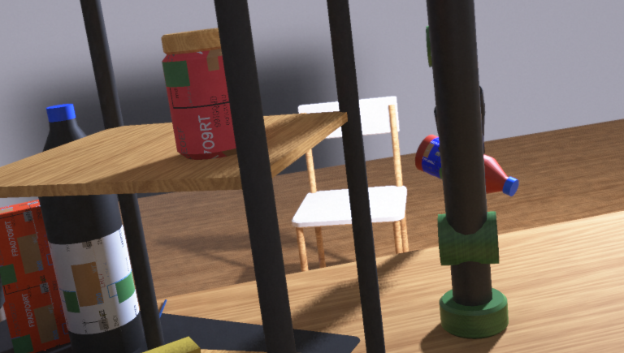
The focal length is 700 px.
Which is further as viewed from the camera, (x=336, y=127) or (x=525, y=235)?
(x=525, y=235)

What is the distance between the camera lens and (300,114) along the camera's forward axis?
711 mm

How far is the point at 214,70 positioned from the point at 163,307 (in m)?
0.550

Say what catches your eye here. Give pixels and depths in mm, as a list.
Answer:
- bottle [90, 262]: 824 mm
- box [28, 279]: 884 mm
- jar [198, 94]: 529 mm

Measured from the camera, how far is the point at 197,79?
52.6cm

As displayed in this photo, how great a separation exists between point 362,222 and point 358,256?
0.124 ft

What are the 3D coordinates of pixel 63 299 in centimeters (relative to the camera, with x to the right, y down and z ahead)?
(-29.9, 14.9, 84.7)

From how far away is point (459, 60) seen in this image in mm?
691

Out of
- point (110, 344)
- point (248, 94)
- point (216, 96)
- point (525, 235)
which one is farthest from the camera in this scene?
point (525, 235)

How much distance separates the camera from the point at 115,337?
33.56 inches

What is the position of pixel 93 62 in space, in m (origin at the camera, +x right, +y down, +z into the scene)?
(-0.238, -0.125, 0.764)

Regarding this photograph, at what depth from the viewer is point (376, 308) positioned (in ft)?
2.440

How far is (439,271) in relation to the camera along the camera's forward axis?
0.999 meters

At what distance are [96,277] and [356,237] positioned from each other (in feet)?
1.060

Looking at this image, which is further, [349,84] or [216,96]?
[349,84]

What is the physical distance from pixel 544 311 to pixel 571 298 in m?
0.050

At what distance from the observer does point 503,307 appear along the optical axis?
79.7 cm

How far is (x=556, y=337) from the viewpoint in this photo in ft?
2.549
